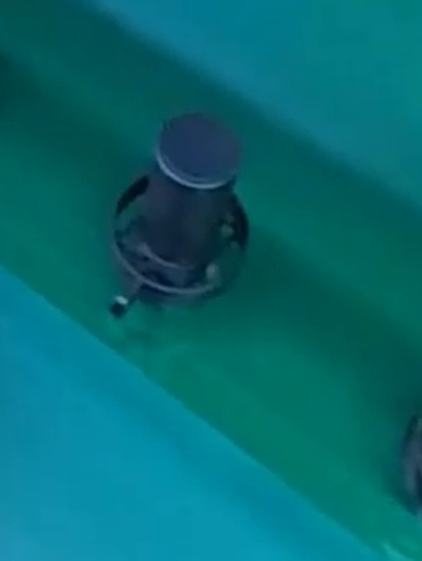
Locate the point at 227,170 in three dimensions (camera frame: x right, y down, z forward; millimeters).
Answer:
(10, -68, 648)

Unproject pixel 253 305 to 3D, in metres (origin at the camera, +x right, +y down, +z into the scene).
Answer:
(0.032, 0.019, 0.819)

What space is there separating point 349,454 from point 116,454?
17.3cm

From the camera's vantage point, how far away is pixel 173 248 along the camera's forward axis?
72.2cm

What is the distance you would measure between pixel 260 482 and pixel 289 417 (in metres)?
0.087

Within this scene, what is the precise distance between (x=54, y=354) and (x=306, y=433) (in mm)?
194

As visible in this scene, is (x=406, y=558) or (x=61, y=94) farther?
(x=61, y=94)

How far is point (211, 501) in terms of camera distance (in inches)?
27.63

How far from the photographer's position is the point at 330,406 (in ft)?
2.574

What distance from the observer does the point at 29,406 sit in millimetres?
720

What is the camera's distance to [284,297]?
32.50 inches

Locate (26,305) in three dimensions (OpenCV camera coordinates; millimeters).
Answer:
(-134, 18, 748)

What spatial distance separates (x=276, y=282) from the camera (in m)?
0.830

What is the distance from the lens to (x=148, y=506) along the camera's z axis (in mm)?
698

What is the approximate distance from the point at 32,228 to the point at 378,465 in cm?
30.8

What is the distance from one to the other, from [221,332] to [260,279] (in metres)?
0.053

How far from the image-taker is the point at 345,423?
2.551ft

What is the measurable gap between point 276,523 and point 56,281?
0.242m

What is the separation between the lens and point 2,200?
0.800 m
